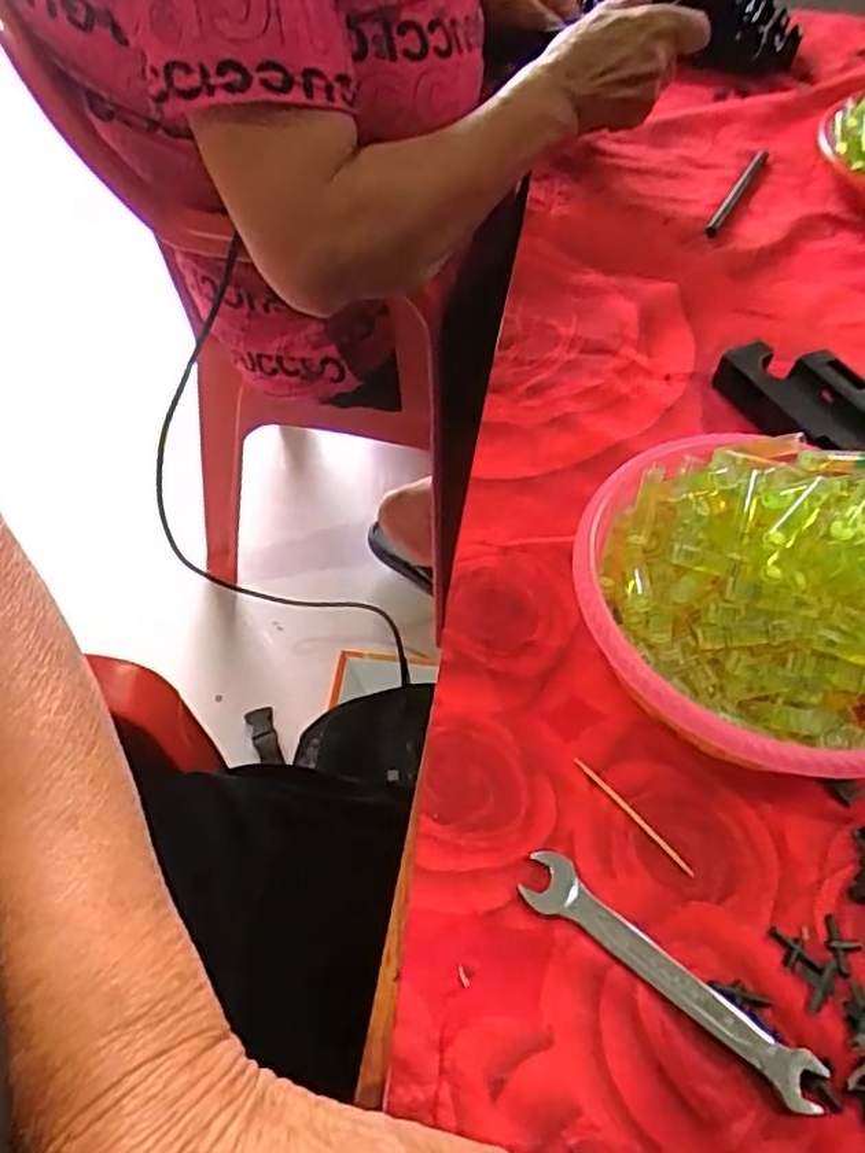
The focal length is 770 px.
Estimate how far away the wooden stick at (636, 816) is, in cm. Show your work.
Opposite edges: (575, 759), (694, 876)
True size parallel to the image plane ≈ 6.8 cm
Apparent size = √((694 − 575)² + (876 − 759)²) = 167 px
Distance from the camera = focal length × true size / apparent size = 770 × 6.8 / 167 = 31.4 cm
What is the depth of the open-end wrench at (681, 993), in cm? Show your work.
Opposite edges: (531, 853), (820, 1079)
True size parallel to the image plane ≈ 13.3 cm
Apparent size = √((820 − 531)² + (1079 − 853)²) = 367 px
Distance from the camera = focal length × true size / apparent size = 770 × 13.3 / 367 = 27.9 cm
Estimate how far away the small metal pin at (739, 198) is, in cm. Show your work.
Opposite edges: (767, 151), (707, 237)
True size parallel to the image plane ≈ 8.4 cm
Apparent size = √((767 − 707)² + (237 − 151)²) = 105 px
Distance from the camera = focal length × true size / apparent size = 770 × 8.4 / 105 = 61.6 cm
